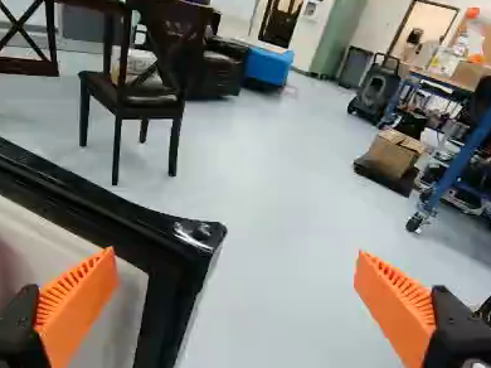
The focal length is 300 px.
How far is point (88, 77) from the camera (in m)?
1.56
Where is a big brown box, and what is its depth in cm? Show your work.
Pixel: (394, 151)
Opposite edges: (374, 140), (412, 165)
Size in the image = sqrt((412 - 374)^2 + (165 - 140)^2) = 45 px
Physical size ≈ 37.6 cm
Distance from the camera = focal length * physical size / size in the image = 300 * 37.6 / 45 = 250.7 cm
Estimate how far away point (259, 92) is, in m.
4.16
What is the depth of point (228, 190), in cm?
178.9
